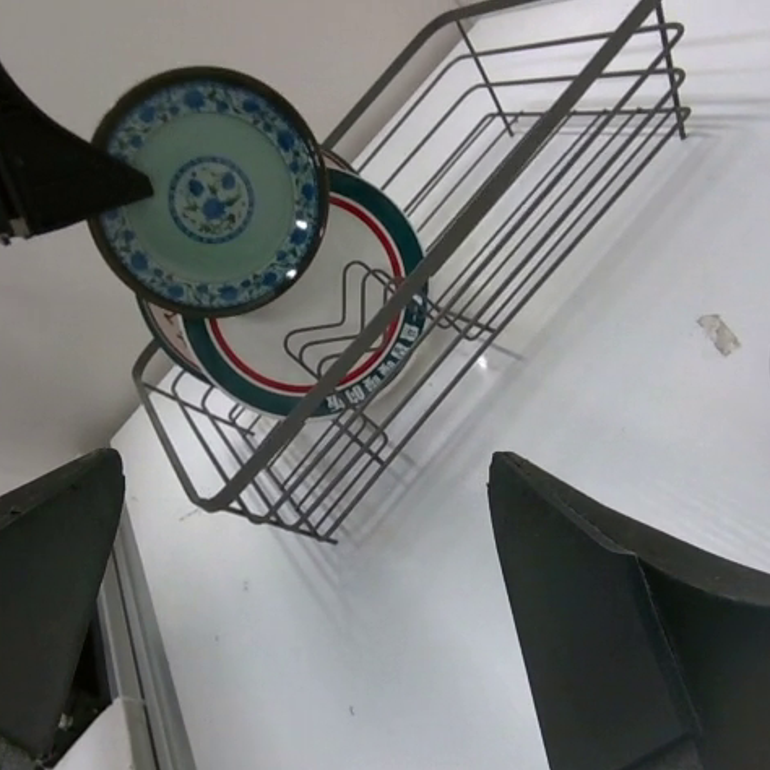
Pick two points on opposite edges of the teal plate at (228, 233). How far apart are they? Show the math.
Actual size ≈ 14.7 cm
Opposite edges: (208, 69), (208, 315)
Size in the image = 315 - 69 = 246 px
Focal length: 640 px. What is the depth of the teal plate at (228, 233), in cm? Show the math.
Depth = focal length · actual size / size in the image = 640 · 14.7 / 246 = 38.2 cm
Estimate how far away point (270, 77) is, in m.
0.733
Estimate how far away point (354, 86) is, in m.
0.775
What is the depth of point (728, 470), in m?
0.283
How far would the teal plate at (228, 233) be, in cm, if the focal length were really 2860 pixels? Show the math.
Depth = focal length · actual size / size in the image = 2860 · 14.7 / 246 = 170.9 cm
